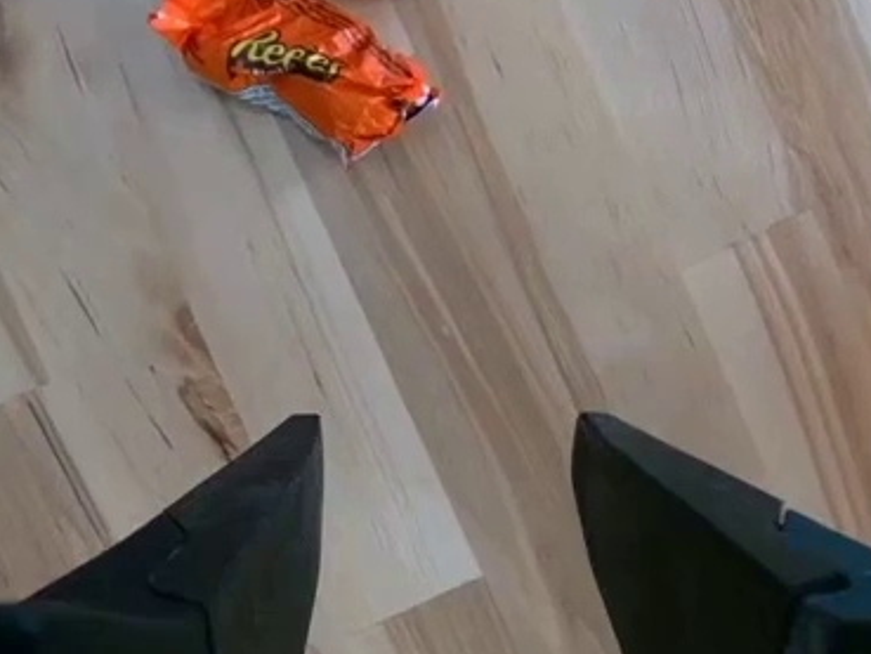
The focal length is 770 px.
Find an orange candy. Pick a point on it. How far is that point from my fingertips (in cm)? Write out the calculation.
Where the fingertips would meet: pixel (463, 444), depth ≈ 10.9 cm
Orange candy: pixel (265, 38), depth ≈ 19.7 cm
Ahead = object depth - fingertip depth = 19.7 - 10.9 = 8.8 cm
Right of the fingertips ≈ -4.2 cm
Down from the fingertips ≈ -9.0 cm
Distance = √(ahead² + right² + down²) = √(8.8² + (-4.2)² + (-9.0)²) = 13.3 cm
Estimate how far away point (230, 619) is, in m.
0.06
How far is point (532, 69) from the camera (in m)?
0.22
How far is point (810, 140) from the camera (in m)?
0.22
